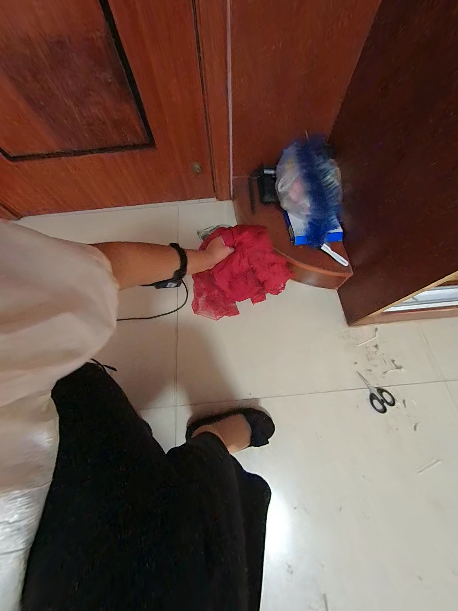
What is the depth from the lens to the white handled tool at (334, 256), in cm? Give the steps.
Opposite edges: (321, 245), (348, 265)
Real size across the view ≈ 10.4 cm
Apparent size = √((348 − 321)² + (265 − 245)²) = 34 px
Focal length ≈ 200 px
Distance from the camera = focal length × real size / apparent size = 200 × 10.4 / 34 = 61.2 cm
